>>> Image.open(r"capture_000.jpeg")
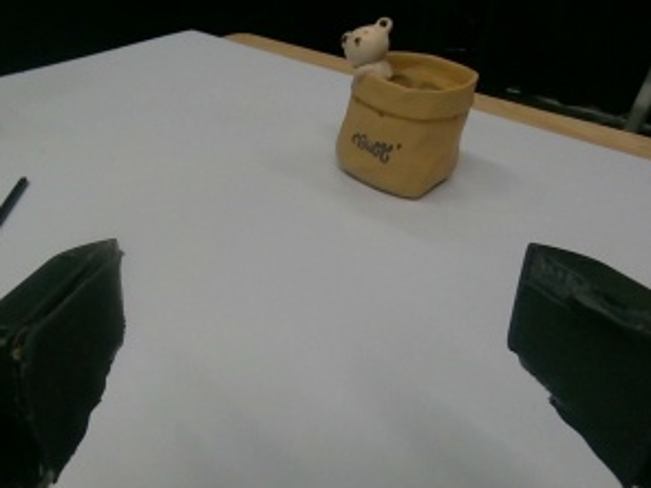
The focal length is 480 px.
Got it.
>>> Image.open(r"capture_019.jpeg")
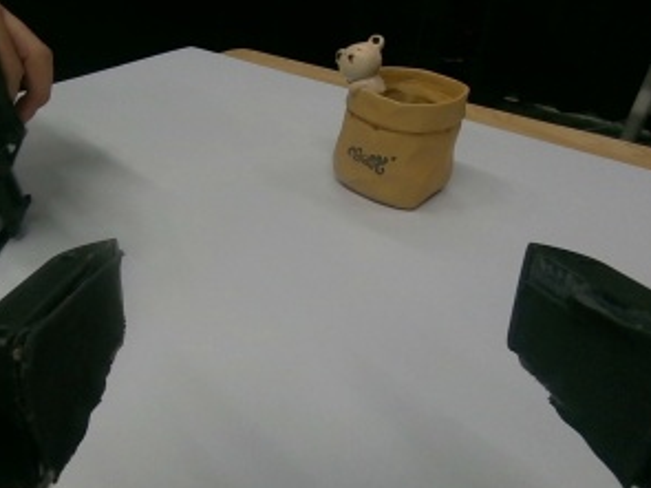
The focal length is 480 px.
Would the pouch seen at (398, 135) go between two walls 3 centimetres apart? Nope
